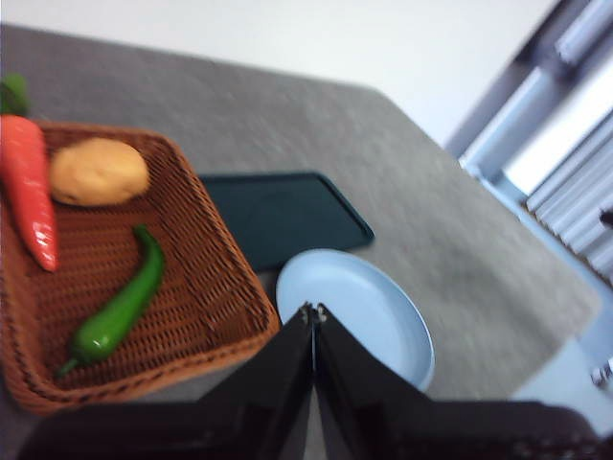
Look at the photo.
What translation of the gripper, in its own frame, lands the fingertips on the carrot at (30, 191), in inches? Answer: 9.5 in left / 1.1 in down / 10.0 in forward
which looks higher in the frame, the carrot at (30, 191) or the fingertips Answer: the carrot at (30, 191)
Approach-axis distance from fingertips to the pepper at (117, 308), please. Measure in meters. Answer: ~0.196 m
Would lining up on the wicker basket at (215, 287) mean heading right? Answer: no
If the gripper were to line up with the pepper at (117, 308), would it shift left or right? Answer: left
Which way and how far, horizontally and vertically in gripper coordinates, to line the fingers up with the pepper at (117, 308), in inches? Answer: 6.1 in left / 4.2 in down
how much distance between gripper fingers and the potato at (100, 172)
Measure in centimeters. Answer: ~35.9 cm
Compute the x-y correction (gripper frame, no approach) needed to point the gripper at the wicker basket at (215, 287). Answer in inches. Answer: 3.7 in left / 4.9 in down
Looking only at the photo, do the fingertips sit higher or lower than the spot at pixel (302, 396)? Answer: higher
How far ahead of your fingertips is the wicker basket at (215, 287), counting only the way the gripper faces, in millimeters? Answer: ~264 mm
